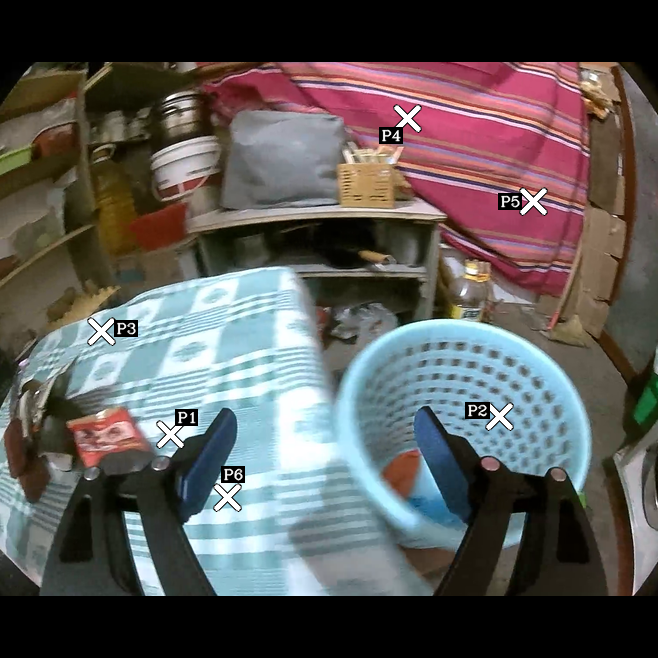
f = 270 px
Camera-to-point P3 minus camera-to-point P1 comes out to 17.9 cm.
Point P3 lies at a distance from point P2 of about 70.4 cm.
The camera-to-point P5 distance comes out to 82.8 cm.
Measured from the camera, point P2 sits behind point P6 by 13.2 cm.
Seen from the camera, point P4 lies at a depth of 73.8 cm.
